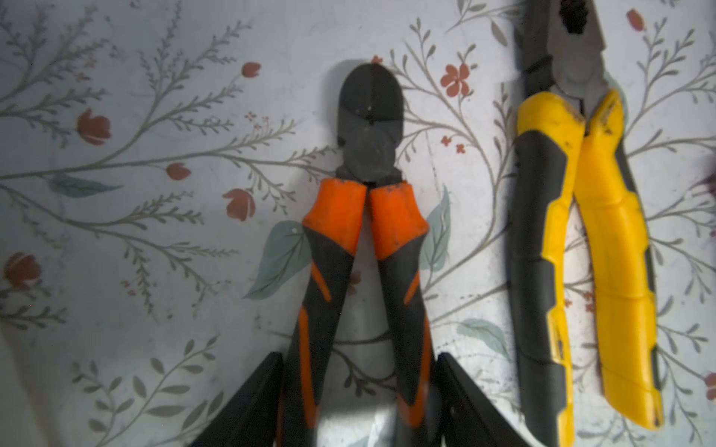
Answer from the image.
<question>How far ahead of your fingertips is the orange-and-black handle @ (334, 219), counting only the way the gripper faces? (in centimetres)</question>
<answer>0.9</answer>
<question>How far should the hand move laterally to line up with the orange-and-black handle @ (334, 219)? (in centimetres) Use signs: + is left.</question>
<answer>0.7</answer>
<question>How much do I need to move up or down, in my own frame, to center the gripper on the orange-and-black handle @ (334, 219)? (in centimetres) Positive means up.</question>
<answer>5.3</answer>
